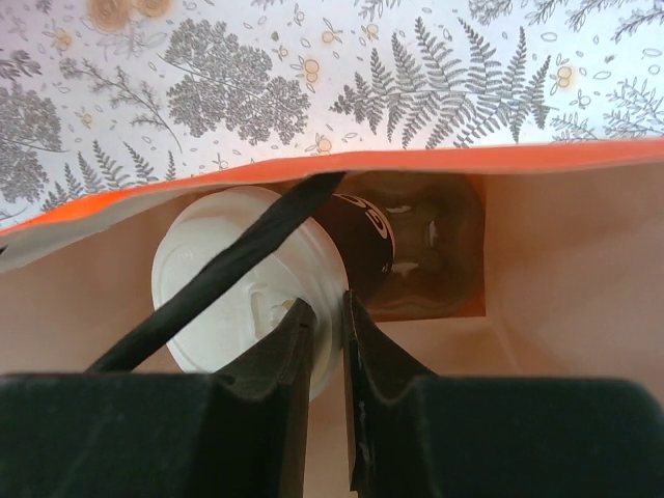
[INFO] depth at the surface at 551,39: 28 centimetres
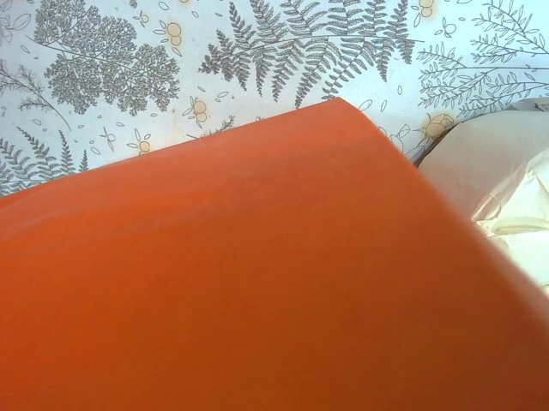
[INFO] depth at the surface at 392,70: 24 centimetres
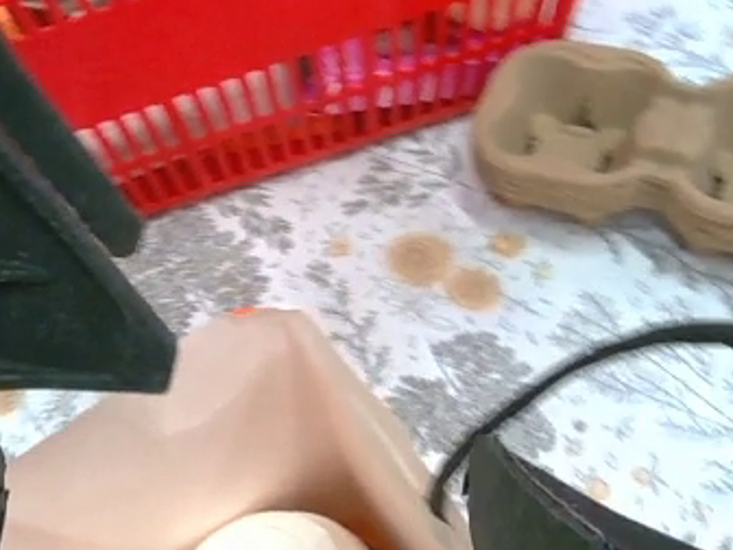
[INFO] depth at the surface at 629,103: 55 centimetres
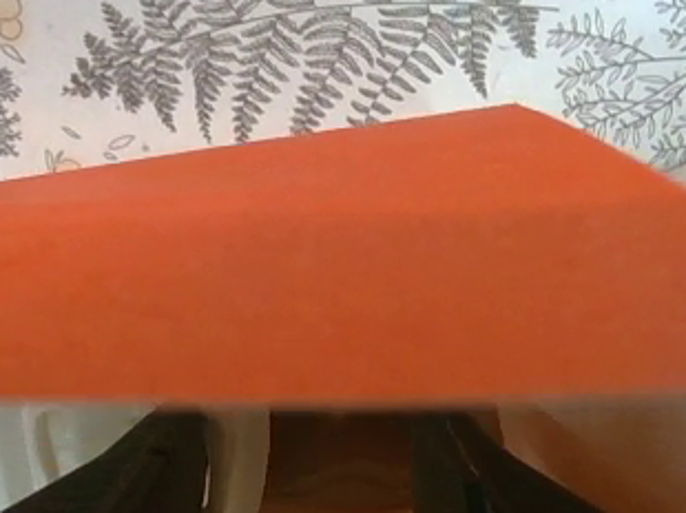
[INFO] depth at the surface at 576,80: 28 centimetres
